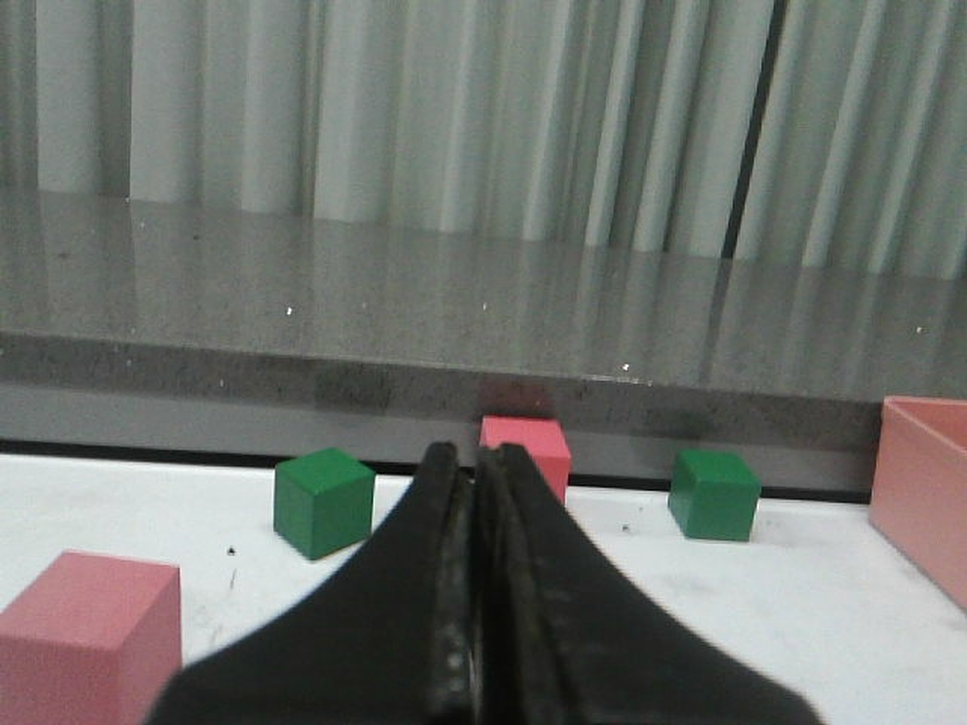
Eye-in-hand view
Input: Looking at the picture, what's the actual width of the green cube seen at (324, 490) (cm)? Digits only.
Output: 6.4
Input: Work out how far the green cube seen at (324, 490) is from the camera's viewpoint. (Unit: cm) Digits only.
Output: 47.0
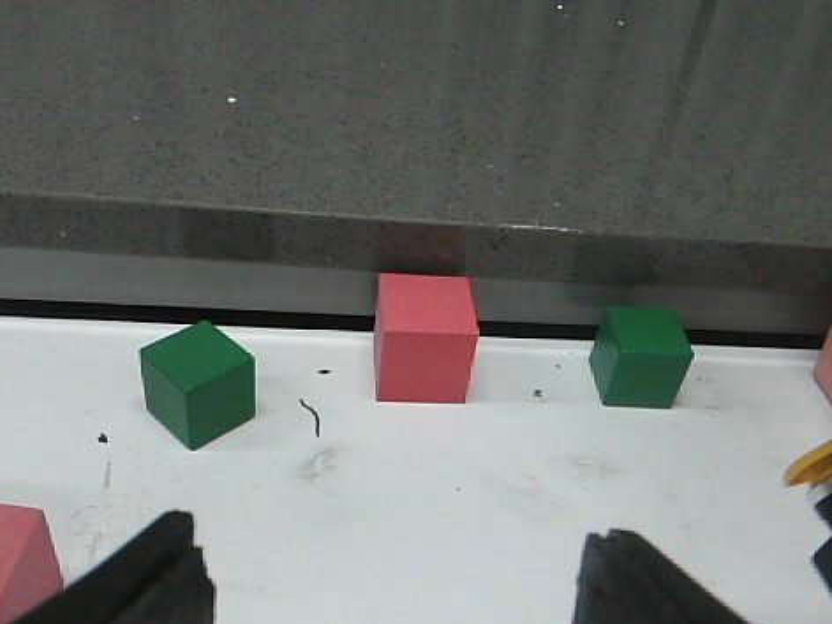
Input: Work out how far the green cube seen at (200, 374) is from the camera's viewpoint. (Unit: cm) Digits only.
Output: 49.4
